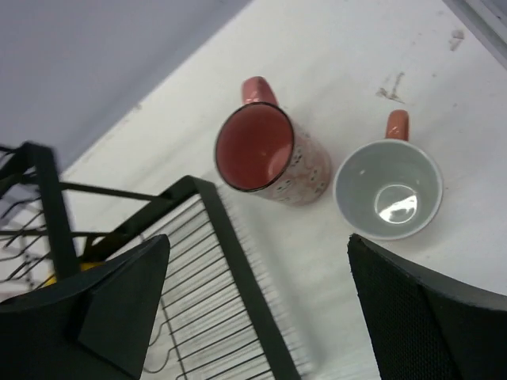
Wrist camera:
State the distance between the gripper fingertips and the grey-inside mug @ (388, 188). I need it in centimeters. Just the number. 22.4
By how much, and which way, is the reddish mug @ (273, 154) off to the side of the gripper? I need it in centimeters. 1.5 right
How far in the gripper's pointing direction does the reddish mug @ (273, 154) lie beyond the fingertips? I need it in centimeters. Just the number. 15.8
